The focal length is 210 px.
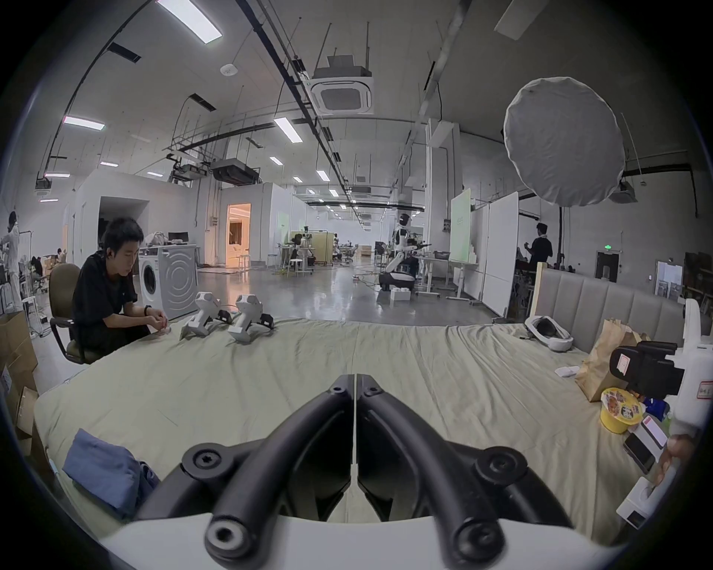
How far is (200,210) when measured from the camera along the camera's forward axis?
213.06 inches

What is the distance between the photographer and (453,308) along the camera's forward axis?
3152mm

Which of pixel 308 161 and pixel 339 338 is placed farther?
pixel 308 161

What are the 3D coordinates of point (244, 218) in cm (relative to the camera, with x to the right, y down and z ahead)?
(-389.4, -237.2, 641.9)

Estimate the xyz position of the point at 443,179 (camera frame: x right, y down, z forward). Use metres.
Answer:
(2.522, -3.104, 5.266)

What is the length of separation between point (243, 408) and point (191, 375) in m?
0.229

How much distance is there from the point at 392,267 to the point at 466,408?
12.432ft

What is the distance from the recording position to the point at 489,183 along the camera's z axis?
5668 mm

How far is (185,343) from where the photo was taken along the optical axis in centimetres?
61.9

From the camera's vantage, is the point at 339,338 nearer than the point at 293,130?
Yes

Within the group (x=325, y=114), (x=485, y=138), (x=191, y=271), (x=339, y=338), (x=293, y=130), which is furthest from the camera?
(x=485, y=138)

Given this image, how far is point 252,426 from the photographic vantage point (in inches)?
13.45

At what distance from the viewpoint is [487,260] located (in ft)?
10.262

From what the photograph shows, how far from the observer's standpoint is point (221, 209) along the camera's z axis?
6.112 m

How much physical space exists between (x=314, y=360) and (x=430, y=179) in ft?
20.281

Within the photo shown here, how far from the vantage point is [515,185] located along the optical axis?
559.2 cm

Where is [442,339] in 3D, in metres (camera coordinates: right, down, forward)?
(0.368, 0.228, 0.836)

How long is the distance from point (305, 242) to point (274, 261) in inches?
52.25

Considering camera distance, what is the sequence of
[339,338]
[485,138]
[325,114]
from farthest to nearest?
1. [485,138]
2. [325,114]
3. [339,338]

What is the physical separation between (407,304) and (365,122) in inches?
222.57

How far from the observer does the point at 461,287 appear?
3.858 m

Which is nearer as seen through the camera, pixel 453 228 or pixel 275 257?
pixel 453 228

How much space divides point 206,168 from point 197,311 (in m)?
6.004
